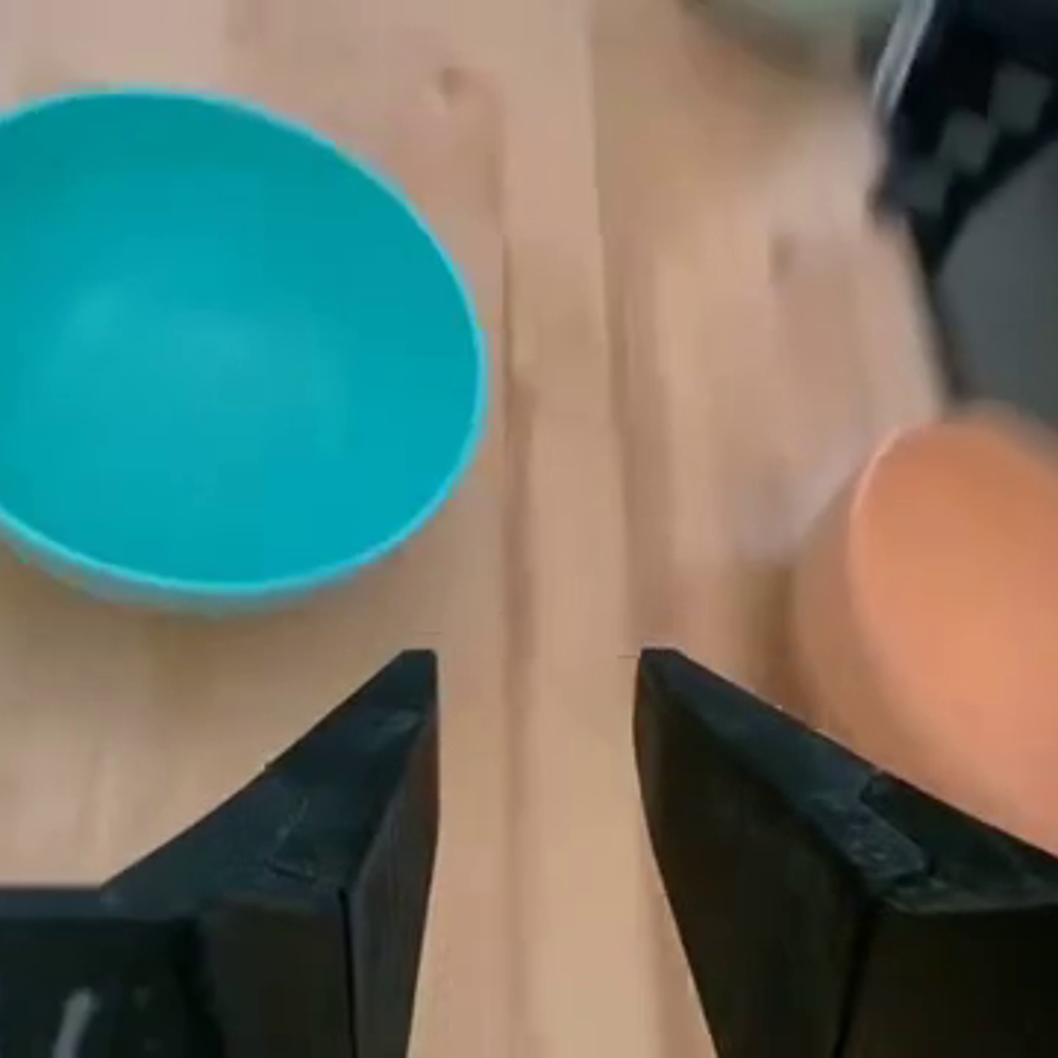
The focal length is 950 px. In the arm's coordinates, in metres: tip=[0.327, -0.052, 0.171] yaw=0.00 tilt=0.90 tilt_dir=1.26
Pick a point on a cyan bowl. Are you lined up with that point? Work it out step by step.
Cyan bowl: pixel (180, 348)
Where the gripper would land, going straight down: (270, 903)
Offset right in the image: about -0.047 m
Offset up in the image: about 0.154 m
Image right, in the arm's axes = (cos(yaw), sin(yaw)) = (cos(0.00), sin(0.00)) = (1.000, 0.000)
Image up, in the arm's axes = (-sin(yaw), cos(yaw)) = (0.000, 1.000)
Move = offset right * image right + offset up * image up = -0.047 * (1.000, 0.000) + 0.154 * (0.000, 1.000) = (-0.047, 0.154) m
Goal = tip + move = (0.327, -0.052) + (-0.047, 0.154) = (0.280, 0.102) m
Distance to move = sqrt((-0.047)^2 + 0.154^2) = 0.161 m
Lined up (within 0.02 m)? 0.161 >= 0.02, so no
